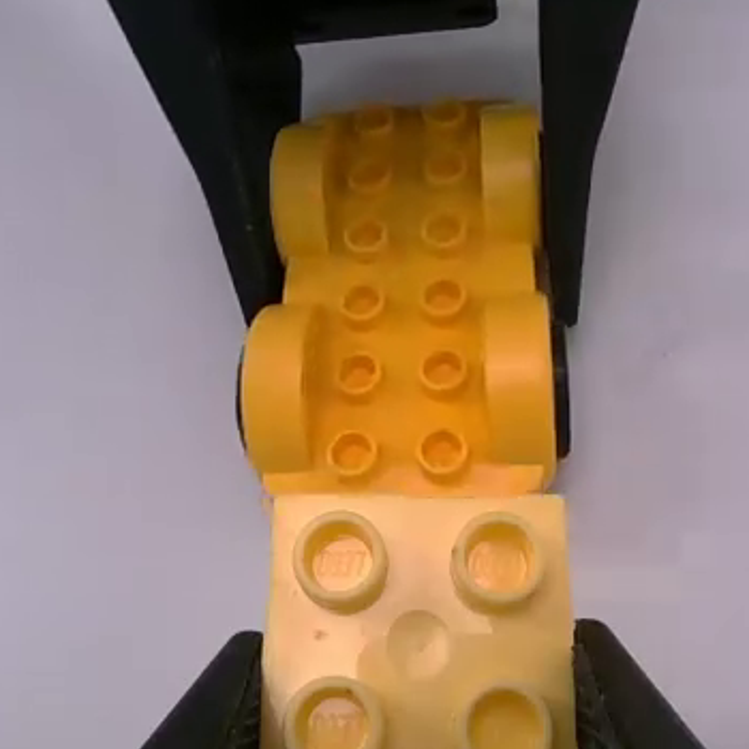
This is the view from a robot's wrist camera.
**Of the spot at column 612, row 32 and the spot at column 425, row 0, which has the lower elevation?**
The spot at column 425, row 0

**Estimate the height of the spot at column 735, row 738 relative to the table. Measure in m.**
0.000 metres

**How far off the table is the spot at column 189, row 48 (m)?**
0.060 metres

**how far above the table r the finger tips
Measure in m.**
0.059 metres

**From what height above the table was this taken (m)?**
0.158 metres

